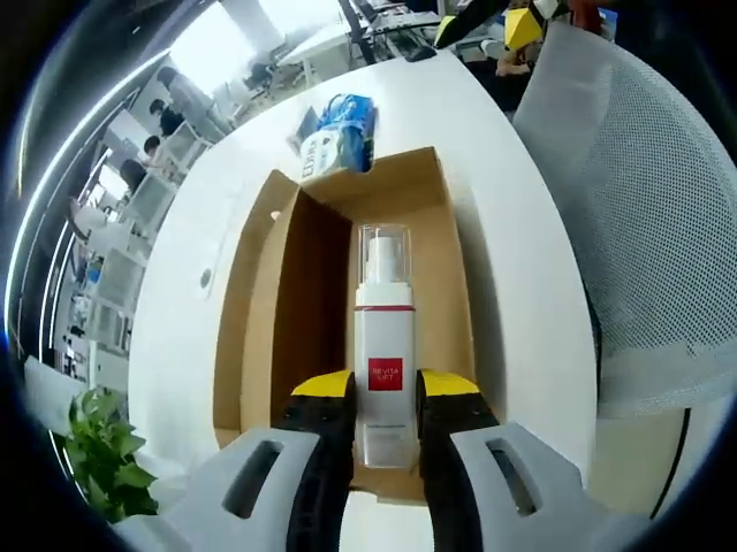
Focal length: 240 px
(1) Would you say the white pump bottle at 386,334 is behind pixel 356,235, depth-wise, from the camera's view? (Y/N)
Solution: N
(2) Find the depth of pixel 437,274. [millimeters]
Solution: around 254 millimeters
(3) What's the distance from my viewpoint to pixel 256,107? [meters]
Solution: around 3.119 meters
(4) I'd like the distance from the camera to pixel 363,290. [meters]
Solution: around 0.111 meters
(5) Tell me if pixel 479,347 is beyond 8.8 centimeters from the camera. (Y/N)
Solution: Y
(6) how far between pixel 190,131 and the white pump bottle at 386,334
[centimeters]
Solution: around 314.9 centimeters
